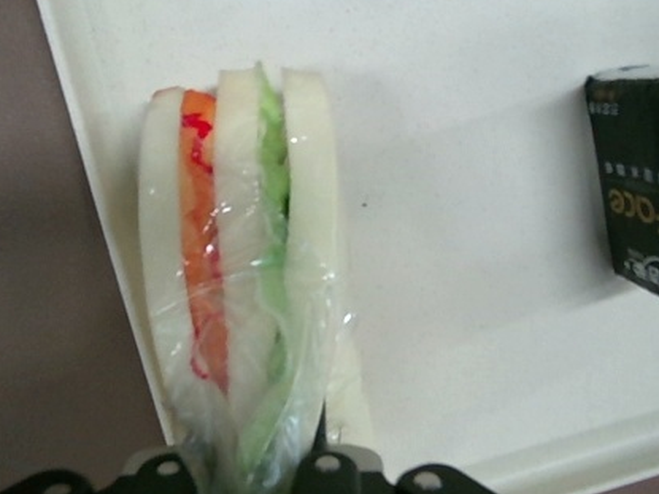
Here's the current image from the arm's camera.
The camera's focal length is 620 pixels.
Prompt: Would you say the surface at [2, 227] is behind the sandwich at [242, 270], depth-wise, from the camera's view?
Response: Yes.

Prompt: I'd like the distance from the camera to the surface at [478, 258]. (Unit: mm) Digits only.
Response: 225

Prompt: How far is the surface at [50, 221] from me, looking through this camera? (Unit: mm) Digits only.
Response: 202

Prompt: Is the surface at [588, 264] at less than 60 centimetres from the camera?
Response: Yes.

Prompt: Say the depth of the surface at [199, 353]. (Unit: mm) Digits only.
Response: 131

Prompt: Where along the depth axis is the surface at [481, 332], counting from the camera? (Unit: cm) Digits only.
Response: 23.2

